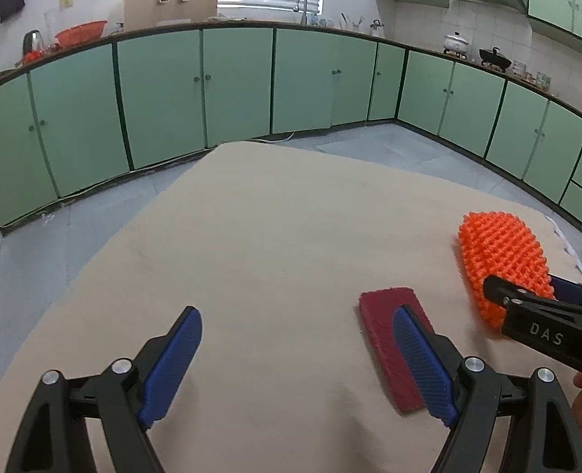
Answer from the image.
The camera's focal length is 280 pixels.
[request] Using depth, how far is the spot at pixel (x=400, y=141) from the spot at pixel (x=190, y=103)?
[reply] approx 1553 mm
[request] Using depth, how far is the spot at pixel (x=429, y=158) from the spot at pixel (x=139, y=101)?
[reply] approx 1856 mm
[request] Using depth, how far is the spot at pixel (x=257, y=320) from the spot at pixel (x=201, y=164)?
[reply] approx 243 mm
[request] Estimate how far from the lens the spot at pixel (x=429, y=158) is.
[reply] The spot at pixel (x=429, y=158) sits about 1759 mm away.
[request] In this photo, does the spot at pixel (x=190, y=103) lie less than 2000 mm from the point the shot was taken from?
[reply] yes
